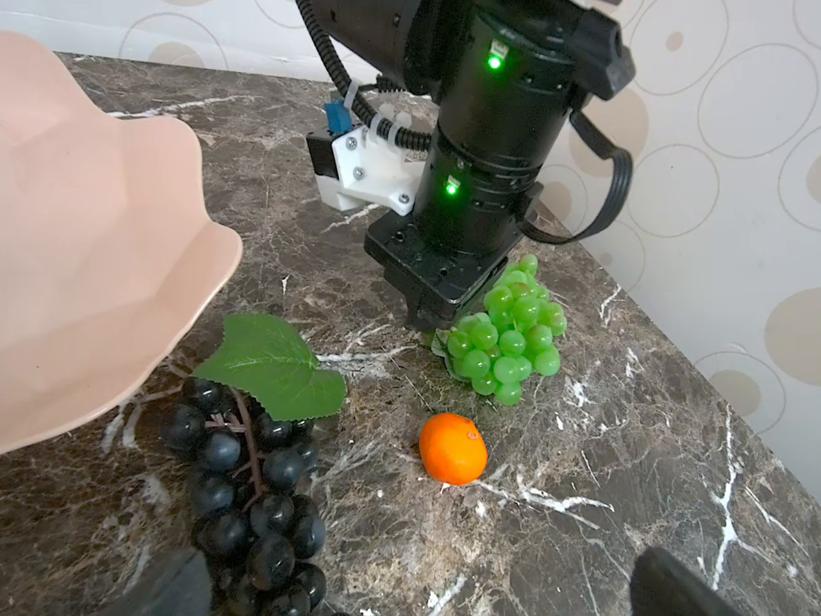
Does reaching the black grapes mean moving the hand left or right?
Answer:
left
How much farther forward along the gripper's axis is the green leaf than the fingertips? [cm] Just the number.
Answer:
13.7
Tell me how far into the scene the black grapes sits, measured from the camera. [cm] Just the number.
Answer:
18.7
